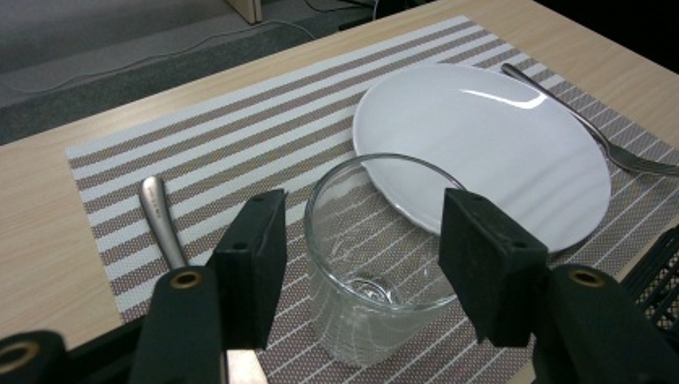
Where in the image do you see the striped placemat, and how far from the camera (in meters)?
(239, 136), 0.287 meters

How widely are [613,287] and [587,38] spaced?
493mm

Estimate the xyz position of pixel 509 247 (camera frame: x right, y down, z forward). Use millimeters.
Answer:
(34, 11, 71)

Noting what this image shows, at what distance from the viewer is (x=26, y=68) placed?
128.6 centimetres

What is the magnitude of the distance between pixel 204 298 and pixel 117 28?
1865 mm

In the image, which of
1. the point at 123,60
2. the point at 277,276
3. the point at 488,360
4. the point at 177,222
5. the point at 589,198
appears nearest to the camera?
the point at 277,276

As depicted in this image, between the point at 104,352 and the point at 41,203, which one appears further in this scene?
the point at 41,203

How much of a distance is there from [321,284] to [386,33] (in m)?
0.363

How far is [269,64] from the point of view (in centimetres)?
34.9

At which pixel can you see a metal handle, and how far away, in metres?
(158, 217), 0.232 metres

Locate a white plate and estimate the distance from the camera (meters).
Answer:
(482, 145), 0.295 meters

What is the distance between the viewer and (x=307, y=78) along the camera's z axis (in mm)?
339

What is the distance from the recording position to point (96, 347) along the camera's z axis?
60mm

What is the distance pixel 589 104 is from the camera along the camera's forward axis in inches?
13.79

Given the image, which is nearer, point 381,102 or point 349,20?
point 381,102

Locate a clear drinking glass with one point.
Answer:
(376, 258)

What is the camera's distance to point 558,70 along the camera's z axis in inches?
15.02

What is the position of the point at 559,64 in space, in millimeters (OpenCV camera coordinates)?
(246, -143, 391)

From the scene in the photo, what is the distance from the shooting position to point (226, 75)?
1.095 feet

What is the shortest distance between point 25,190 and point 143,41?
149.5 centimetres

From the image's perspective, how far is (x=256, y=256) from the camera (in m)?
0.072
